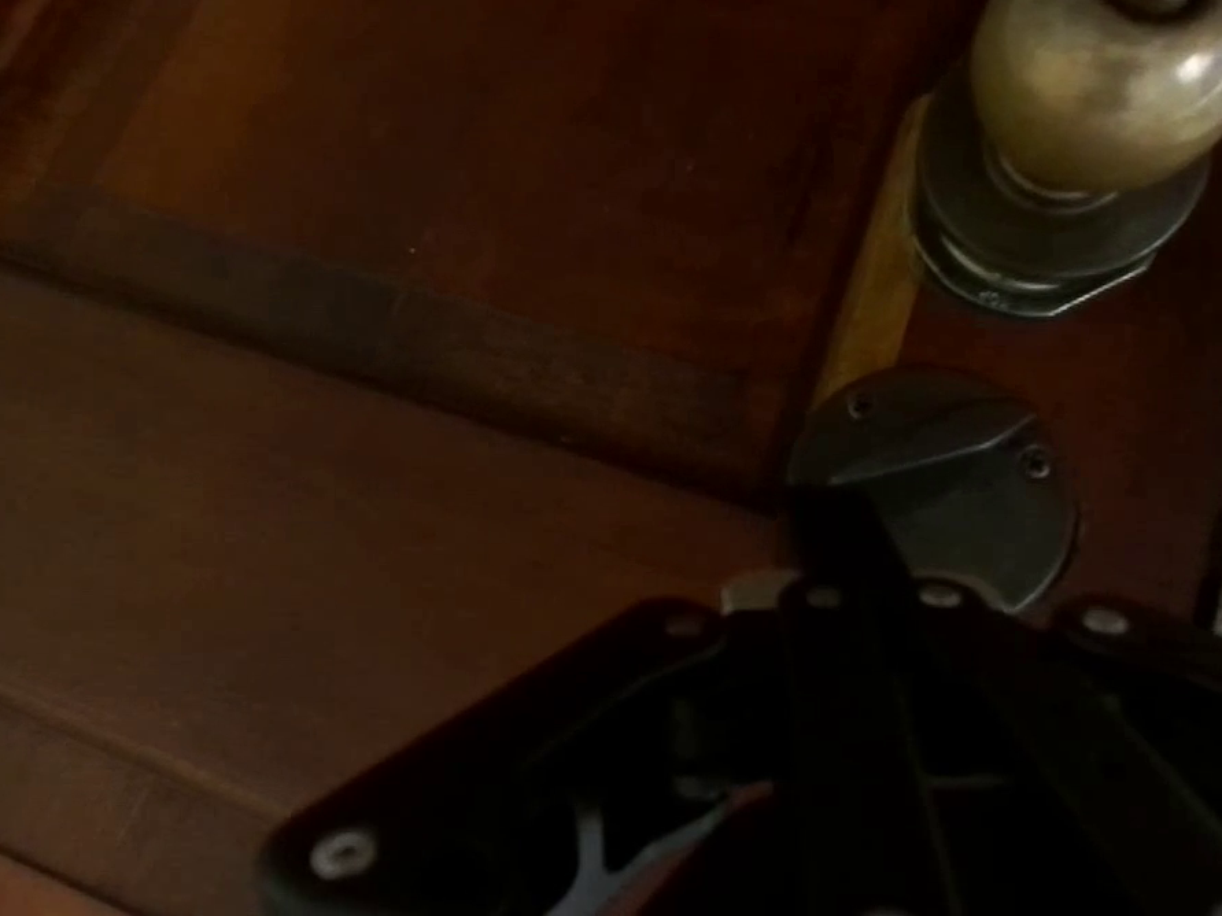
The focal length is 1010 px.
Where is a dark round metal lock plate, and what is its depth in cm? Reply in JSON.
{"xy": [957, 486], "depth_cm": 21.7}
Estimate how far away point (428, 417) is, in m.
0.251
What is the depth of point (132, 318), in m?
0.273
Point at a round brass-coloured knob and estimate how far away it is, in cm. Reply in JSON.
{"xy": [1096, 81], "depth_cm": 18.5}
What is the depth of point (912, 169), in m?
0.258
